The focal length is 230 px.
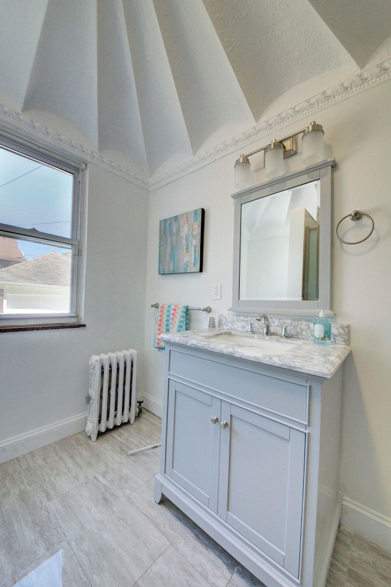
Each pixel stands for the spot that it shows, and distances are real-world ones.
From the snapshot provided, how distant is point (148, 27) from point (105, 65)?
14.4 inches

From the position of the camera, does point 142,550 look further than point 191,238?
No

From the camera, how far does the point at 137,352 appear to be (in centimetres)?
211

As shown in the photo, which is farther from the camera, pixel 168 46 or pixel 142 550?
pixel 168 46

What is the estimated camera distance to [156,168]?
232 centimetres

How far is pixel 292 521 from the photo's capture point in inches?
32.6

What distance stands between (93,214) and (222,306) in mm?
1343

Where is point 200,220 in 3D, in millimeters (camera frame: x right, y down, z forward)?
(41, -584, 1907)

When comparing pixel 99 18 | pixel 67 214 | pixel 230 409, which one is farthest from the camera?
pixel 67 214

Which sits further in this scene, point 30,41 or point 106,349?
point 106,349

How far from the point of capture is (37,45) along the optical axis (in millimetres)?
1414

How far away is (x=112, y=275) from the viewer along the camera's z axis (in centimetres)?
215

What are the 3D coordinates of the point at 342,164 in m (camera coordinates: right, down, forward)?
(0.82, -0.72, 1.32)

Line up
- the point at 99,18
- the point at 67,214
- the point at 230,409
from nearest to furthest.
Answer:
the point at 230,409 → the point at 99,18 → the point at 67,214

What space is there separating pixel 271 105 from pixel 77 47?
4.16 ft

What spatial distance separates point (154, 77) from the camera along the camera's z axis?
1609mm

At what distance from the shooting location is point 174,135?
77.6 inches

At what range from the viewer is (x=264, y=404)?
0.91 m

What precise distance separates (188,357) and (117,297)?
49.5 inches

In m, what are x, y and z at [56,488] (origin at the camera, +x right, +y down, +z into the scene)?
(-0.81, 1.14, 1.35)

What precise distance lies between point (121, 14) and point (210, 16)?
504 mm

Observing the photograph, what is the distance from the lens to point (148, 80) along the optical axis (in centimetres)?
163

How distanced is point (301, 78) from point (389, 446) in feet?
6.87
